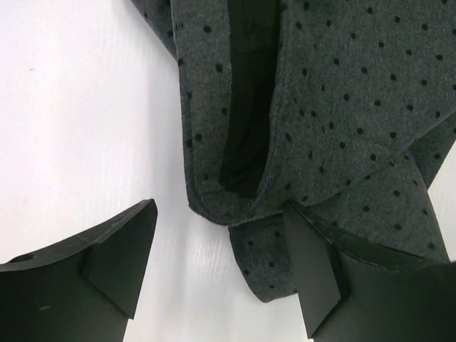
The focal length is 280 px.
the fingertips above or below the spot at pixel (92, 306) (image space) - above
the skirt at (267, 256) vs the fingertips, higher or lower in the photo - lower
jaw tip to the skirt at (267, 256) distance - 84 mm
